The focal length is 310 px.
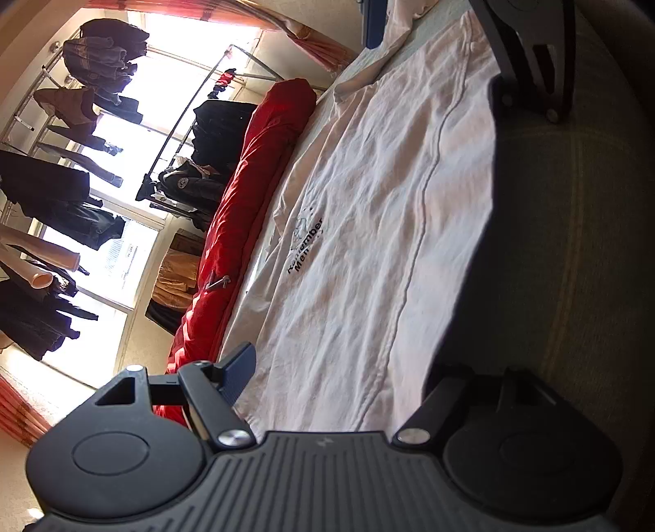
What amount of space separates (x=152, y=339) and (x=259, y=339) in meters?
2.286

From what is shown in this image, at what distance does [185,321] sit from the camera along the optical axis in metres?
0.966

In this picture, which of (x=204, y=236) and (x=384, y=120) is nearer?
(x=384, y=120)

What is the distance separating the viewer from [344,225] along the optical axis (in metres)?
0.273

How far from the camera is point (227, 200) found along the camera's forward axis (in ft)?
2.908

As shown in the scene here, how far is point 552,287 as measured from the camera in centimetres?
9.1

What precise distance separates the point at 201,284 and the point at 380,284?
3.358ft

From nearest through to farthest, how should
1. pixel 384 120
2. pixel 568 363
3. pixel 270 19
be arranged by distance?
1. pixel 568 363
2. pixel 384 120
3. pixel 270 19

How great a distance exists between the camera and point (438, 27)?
265mm

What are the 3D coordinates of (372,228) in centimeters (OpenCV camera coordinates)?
(3.6, -3.5, 22.2)

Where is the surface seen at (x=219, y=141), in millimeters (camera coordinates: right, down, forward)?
(-756, -976, 1971)

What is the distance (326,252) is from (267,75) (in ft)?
8.419

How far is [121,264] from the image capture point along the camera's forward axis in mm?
2134

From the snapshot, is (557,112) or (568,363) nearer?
(568,363)

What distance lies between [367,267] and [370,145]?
0.501 ft

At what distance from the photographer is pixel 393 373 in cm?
13.7

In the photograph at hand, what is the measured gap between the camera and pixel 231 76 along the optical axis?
7.152 ft

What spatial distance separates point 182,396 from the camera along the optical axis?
0.088 metres

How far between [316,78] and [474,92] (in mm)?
2441

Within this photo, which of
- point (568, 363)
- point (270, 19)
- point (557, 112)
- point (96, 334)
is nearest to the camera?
point (568, 363)

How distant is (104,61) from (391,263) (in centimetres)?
219.2

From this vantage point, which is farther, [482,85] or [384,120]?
[384,120]

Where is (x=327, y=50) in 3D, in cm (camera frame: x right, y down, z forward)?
(2.5, -158.2, 172.1)
